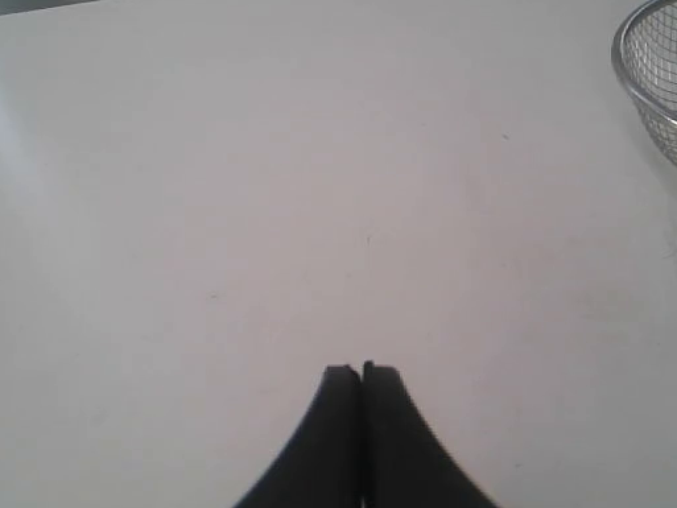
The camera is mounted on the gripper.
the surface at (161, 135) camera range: 17.8 inches.
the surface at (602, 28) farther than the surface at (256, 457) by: 9.3 inches.
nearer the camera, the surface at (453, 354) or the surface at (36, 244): The surface at (453, 354).
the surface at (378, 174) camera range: 15.3 inches.
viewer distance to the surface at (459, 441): 10.0 inches.
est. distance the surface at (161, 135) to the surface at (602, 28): 13.3 inches.
